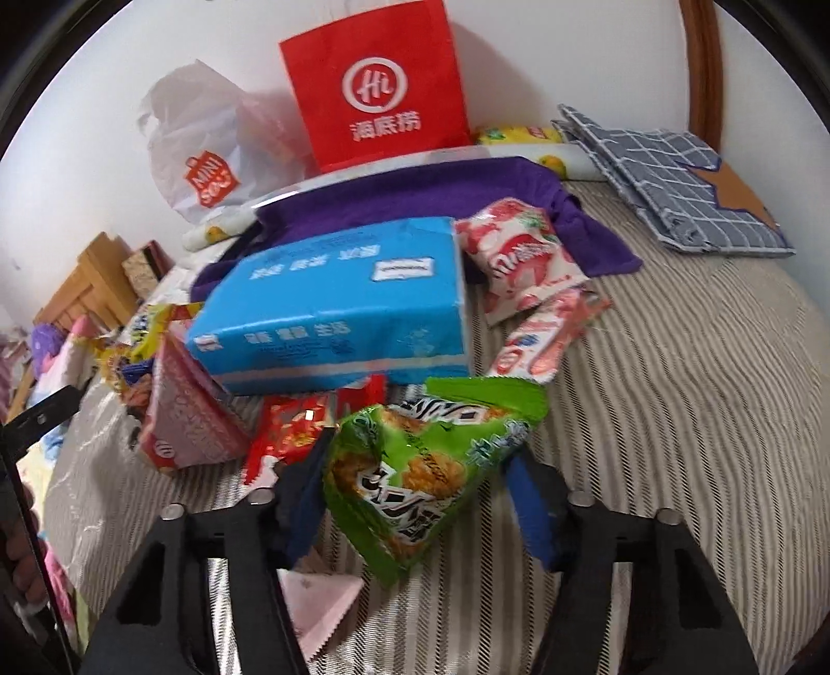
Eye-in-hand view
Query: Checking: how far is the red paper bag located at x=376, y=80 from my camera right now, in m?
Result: Its depth is about 0.297 m.
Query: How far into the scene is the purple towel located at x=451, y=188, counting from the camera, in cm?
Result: Roughly 33.4 cm.
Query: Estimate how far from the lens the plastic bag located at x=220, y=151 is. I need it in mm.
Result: I'd estimate 324 mm.
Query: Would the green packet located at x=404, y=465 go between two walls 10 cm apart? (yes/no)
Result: Yes.
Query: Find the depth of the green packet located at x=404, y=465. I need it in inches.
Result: Approximately 3.6 in.
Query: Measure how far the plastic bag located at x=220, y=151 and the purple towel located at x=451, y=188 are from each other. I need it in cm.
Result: Best guess: 33.9 cm.
